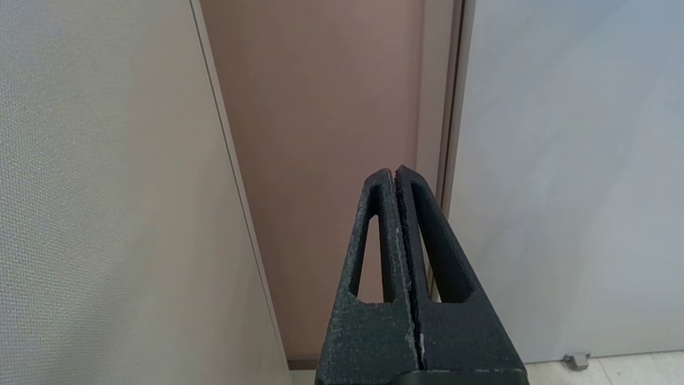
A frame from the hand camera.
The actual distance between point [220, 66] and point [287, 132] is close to 123 millimeters.
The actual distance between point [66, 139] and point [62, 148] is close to 6 millimeters.
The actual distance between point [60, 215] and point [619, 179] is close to 655 millimeters.
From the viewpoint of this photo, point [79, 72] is 225 millimeters away.
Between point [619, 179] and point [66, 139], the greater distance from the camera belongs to point [619, 179].
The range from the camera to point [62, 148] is 210 millimeters.
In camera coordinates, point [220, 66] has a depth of 529 millimeters.
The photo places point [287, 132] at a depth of 576 millimeters.
